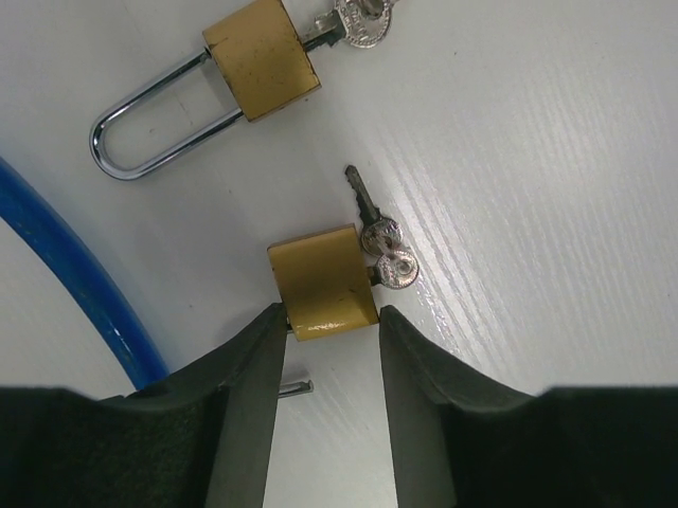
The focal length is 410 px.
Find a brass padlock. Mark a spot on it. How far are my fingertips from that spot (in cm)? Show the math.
Where the fingertips would meet: pixel (330, 311), depth ~ 14.9 cm
Brass padlock: pixel (260, 53), depth ~ 12.4 cm
Ahead = object depth - fingertip depth = 12.4 - 14.9 = -2.5 cm
Right of the fingertips ~ -2.1 cm
Down from the fingertips ~ -8.1 cm
Total distance = sqrt(ahead**2 + right**2 + down**2) = sqrt((-2.5)**2 + (-2.1)**2 + (-8.1)**2) = 8.7 cm
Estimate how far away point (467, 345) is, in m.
0.162
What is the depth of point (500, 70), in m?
0.137
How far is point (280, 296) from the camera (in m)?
0.155
